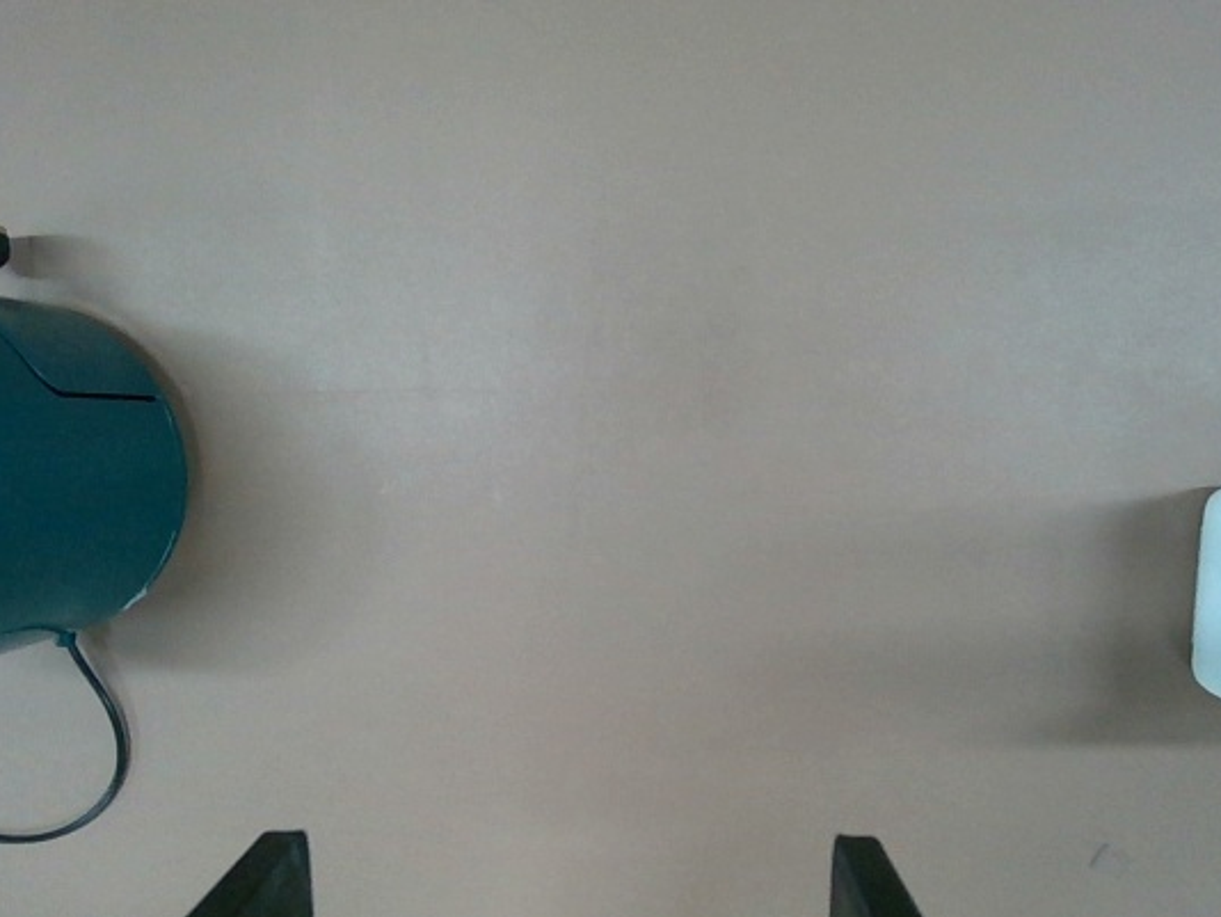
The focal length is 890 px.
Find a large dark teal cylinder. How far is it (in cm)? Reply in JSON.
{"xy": [37, 467], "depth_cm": 46.9}
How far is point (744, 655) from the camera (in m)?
0.62
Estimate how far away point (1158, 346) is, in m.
0.58
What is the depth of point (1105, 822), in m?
0.63
